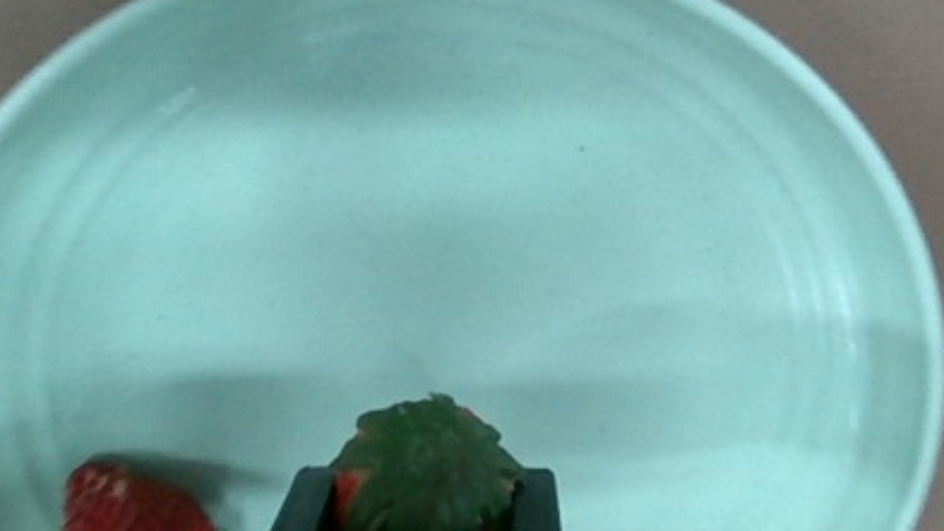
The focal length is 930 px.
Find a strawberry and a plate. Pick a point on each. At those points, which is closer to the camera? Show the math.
Strawberry: at (428, 474), depth ≈ 14.4 cm
Plate: at (347, 174), depth ≈ 18.1 cm
Compare the depths: 14.4 < 18.1
Closer to the camera: strawberry
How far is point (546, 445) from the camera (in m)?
0.203
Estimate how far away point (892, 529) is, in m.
0.191
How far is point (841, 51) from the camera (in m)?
0.184
